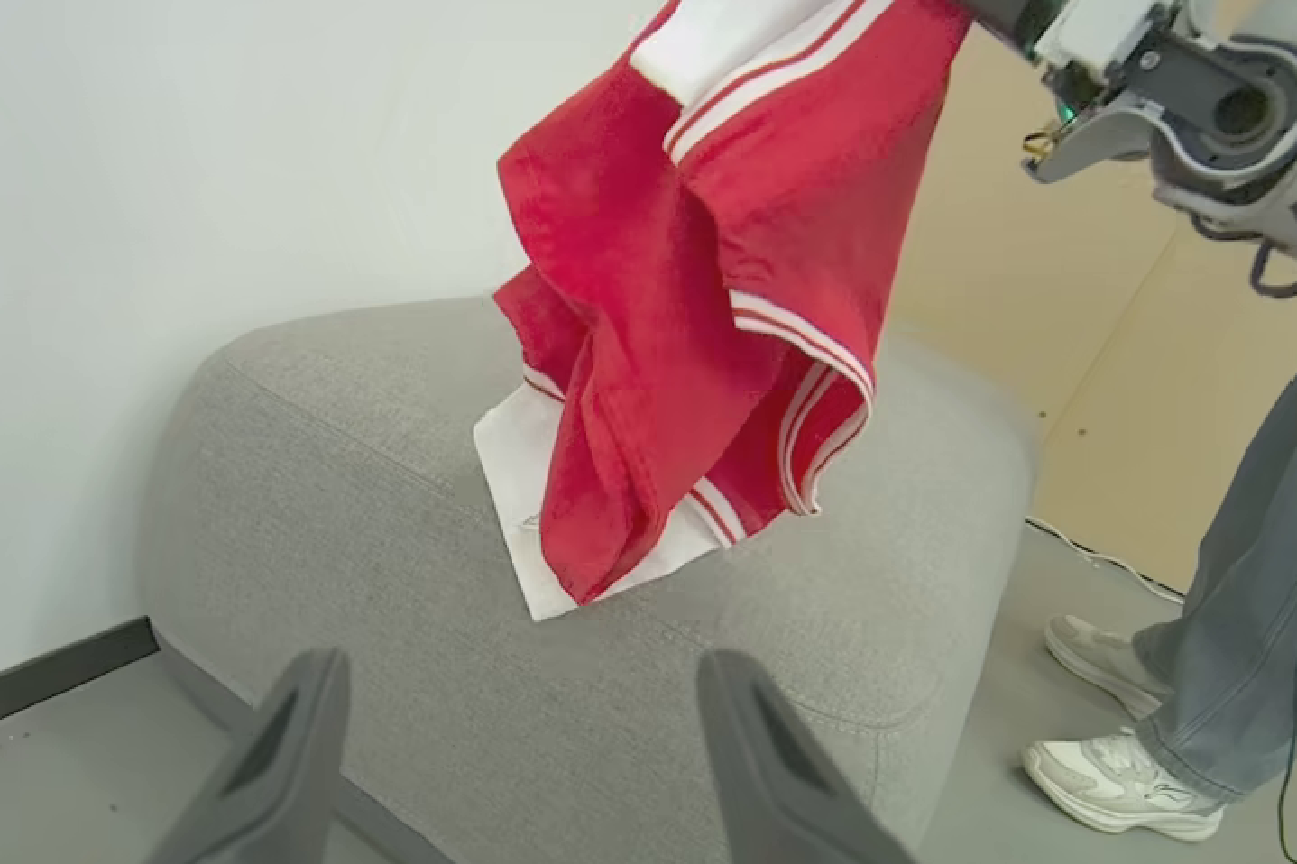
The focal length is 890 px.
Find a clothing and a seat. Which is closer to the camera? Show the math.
Clothing: pixel (704, 289), depth ~ 36.1 cm
Seat: pixel (395, 471), depth ~ 52.0 cm
Compare the depths: 36.1 < 52.0
Answer: clothing
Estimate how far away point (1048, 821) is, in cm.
100.3
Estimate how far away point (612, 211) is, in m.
0.372
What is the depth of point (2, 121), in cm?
47.0
